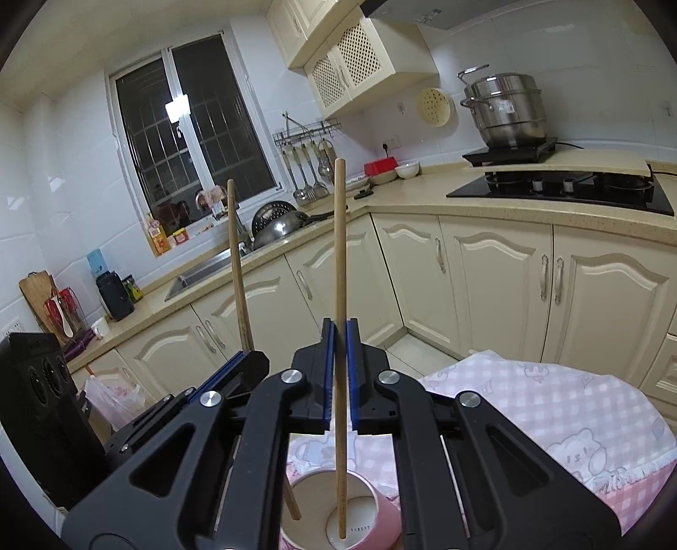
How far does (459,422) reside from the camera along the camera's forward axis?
0.061 meters

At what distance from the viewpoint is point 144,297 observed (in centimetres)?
114.7

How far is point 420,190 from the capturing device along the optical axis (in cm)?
108.6

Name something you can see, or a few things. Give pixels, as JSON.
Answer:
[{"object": "white plastic bag", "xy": [110, 393]}, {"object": "pink checked cloth", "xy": [562, 414]}]

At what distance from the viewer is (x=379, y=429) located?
6.6cm

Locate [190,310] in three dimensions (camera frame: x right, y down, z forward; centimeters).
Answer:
(-58.9, 19.7, 88.7)

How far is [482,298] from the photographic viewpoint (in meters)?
0.806

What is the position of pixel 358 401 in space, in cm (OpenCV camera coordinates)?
(0.5, 4.3, 7.2)

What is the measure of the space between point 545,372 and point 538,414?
6.7 centimetres

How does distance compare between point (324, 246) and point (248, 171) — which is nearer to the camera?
point (324, 246)

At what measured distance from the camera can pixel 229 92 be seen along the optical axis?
1343 mm

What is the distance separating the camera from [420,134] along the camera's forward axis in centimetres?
137.9

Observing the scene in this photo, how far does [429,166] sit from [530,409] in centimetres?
148.7

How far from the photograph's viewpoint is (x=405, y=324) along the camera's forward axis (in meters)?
1.401

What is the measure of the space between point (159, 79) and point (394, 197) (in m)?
1.713

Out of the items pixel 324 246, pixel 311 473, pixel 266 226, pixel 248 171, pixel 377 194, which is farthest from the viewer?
pixel 248 171

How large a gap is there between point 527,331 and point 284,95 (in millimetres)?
1806

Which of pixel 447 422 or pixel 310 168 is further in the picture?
pixel 310 168
